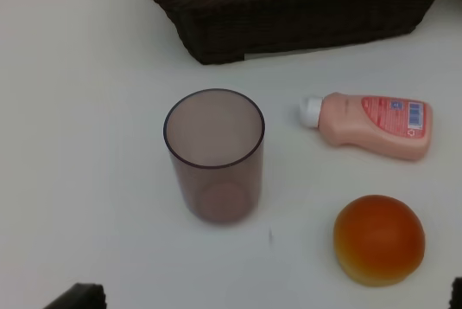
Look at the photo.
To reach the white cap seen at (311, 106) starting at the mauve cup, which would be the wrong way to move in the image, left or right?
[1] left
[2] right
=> 1
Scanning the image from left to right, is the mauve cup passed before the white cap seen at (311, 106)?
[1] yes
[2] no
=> 1
